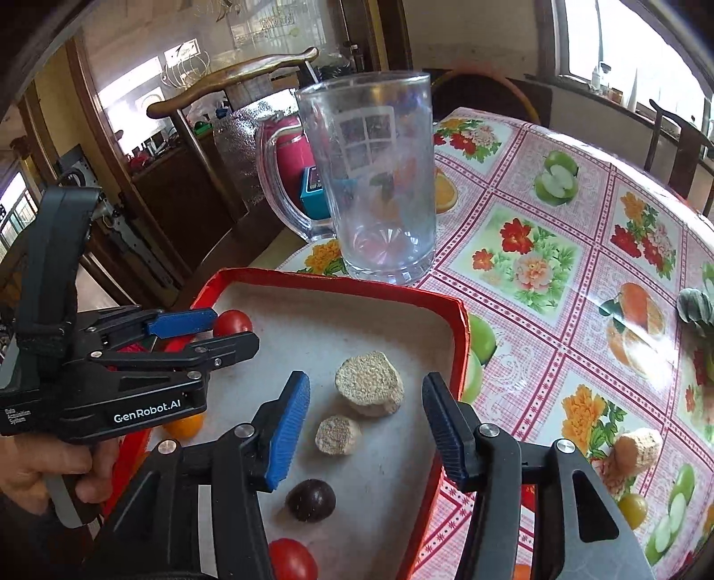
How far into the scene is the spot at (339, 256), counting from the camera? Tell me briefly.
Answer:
248 millimeters from the camera.
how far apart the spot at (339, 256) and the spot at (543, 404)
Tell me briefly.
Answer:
Looks like 205 millimeters.
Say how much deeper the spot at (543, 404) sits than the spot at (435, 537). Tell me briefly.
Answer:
32 millimeters, approximately.
